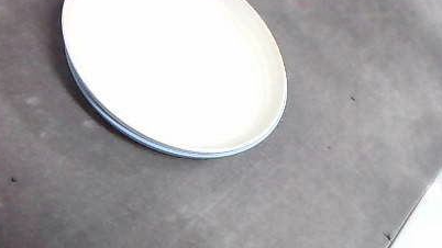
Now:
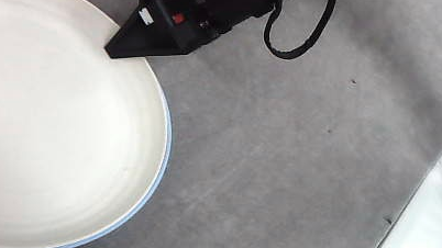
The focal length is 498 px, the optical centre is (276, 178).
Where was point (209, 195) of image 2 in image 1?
[209, 212]
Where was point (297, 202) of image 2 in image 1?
[297, 218]
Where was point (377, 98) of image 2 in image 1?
[377, 115]
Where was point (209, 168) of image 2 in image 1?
[209, 184]
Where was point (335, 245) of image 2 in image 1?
out of view
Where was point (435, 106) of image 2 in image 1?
[434, 123]
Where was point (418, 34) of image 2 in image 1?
[417, 52]
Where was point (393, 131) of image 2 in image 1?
[392, 147]
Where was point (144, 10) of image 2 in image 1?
moved
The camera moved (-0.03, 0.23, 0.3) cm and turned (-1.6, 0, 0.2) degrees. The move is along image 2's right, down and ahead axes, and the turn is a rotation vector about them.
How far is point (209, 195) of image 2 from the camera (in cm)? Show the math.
Same point in image 1: (209, 212)
Lens distortion: small
Corrected for the turn = (209, 212) rotated by (1.6, 0, -0.2) degrees = (209, 198)
Parallax in y = 198 − 195 = 3 px, too small to triangulate
Depth by eye ≈ 41.2 cm
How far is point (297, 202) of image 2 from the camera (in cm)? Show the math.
Same point in image 1: (297, 218)
Lens distortion: small
Corrected for the turn = (297, 218) rotated by (1.6, 0, -0.2) degrees = (297, 204)
Parallax in y = 204 − 202 = 2 px, too small to triangulate
Depth by eye ≈ 44.9 cm
